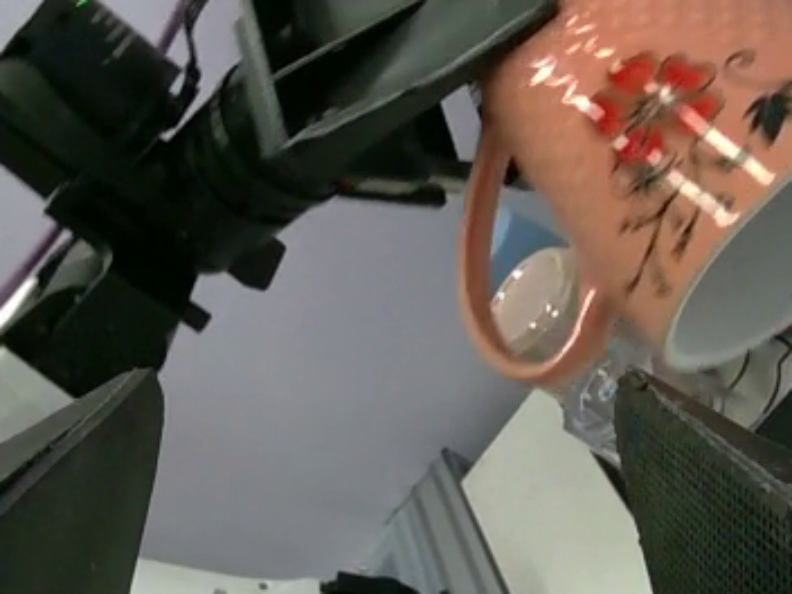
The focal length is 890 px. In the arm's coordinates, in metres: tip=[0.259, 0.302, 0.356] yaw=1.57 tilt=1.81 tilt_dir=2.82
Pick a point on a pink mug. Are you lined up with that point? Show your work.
Pink mug: at (721, 140)
Going straight down, the gripper lands: right of the picture
Error right in the picture ≈ 0.062 m, after correcting for the viewing angle (in raw pixels, the point is left of the landing spot)
Error up in the picture ≈ 0.034 m
Picture right, in the arm's axes = (cos(yaw), sin(yaw)) = (cos(1.57), sin(1.57)) = (0.001, 1.000)
Picture up, in the arm's axes = (-sin(yaw), cos(yaw)) = (-1.000, 0.001)
Move = error right × picture right + error up × picture up = 0.062 × (0.001, 1.000) + 0.034 × (-1.000, 0.001) = (-0.034, 0.062) m
New position = tip + move = (0.259, 0.302) + (-0.034, 0.062) = (0.225, 0.364) m
Distance to move = √((-0.034)² + 0.062²) = 0.071 m
Lined up (within 0.02 m)? 0.071 ≥ 0.02, so no
